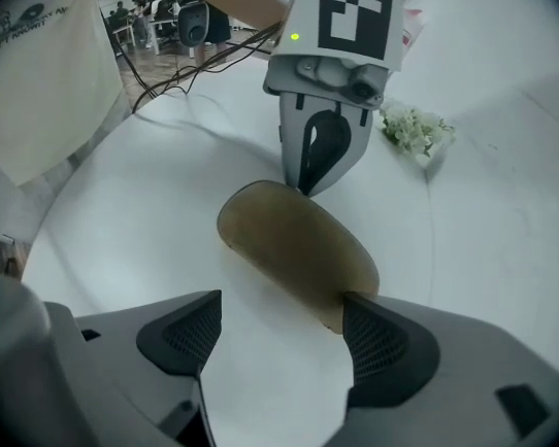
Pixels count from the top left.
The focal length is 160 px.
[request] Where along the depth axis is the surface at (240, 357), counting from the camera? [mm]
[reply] 124 mm
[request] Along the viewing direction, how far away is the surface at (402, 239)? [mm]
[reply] 207 mm
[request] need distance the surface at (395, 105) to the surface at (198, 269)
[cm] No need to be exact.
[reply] 45 cm
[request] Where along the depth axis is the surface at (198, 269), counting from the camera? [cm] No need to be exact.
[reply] 14 cm
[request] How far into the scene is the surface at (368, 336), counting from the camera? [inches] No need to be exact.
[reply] 2 in
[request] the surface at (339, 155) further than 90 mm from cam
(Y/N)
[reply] Y
